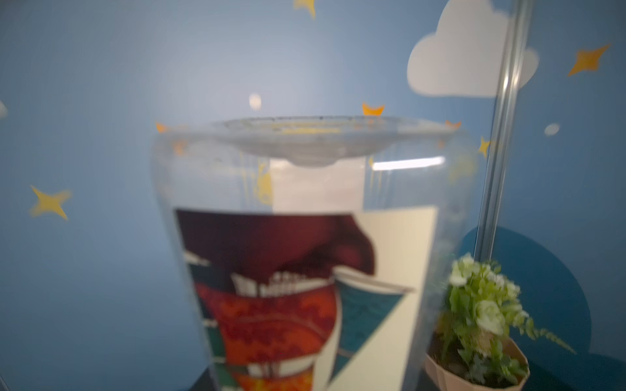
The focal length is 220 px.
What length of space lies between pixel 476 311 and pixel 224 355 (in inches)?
20.69

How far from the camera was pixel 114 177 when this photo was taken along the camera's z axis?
0.343 meters

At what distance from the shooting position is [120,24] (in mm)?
309

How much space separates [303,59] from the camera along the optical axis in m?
0.399

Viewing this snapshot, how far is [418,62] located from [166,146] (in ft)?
1.722

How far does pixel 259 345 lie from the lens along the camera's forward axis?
0.071 metres

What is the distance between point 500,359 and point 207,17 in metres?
0.768

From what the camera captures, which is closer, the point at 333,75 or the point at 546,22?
the point at 333,75

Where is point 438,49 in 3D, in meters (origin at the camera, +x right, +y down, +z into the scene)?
(0.288, -0.335, 0.487)

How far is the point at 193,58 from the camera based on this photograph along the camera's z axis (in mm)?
344

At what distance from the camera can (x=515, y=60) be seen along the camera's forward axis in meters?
0.531

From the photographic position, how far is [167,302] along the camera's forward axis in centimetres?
41.3

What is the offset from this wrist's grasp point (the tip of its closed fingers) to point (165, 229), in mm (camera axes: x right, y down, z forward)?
(-250, -21, 289)

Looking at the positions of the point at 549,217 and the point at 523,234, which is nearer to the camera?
the point at 549,217

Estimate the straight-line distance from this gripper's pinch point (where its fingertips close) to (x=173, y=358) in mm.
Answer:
491

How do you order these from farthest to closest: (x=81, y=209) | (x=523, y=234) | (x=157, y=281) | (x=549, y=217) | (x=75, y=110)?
1. (x=523, y=234)
2. (x=549, y=217)
3. (x=157, y=281)
4. (x=81, y=209)
5. (x=75, y=110)

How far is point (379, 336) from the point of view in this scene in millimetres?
73

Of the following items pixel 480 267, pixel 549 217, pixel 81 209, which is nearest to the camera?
pixel 81 209

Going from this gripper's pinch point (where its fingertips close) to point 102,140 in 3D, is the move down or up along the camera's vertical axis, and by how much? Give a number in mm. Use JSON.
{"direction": "up", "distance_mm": 150}

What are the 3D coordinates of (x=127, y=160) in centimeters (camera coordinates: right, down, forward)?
(-28.5, -7.5, 34.4)

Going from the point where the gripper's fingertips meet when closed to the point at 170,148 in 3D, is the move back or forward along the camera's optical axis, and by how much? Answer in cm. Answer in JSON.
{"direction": "forward", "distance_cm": 24.9}

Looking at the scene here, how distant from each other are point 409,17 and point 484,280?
52.5cm

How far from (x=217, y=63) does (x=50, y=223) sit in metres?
0.341

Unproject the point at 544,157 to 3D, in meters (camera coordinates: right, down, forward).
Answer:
(0.567, -0.121, 0.526)

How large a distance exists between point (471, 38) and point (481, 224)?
1.504 ft

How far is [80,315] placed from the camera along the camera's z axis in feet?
1.213

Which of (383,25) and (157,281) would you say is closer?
(157,281)
